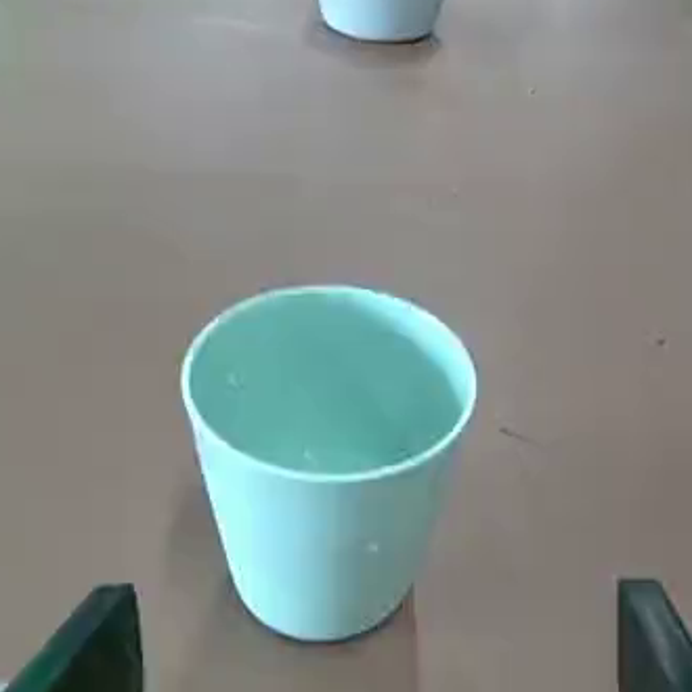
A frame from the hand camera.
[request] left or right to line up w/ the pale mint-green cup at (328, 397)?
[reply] Left
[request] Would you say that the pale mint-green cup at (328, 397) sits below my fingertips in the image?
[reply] No
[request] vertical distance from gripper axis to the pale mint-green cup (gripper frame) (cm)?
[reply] 1.2 cm up
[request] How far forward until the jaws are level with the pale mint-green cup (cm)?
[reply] 10.6 cm
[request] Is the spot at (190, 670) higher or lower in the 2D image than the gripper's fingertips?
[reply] Lower
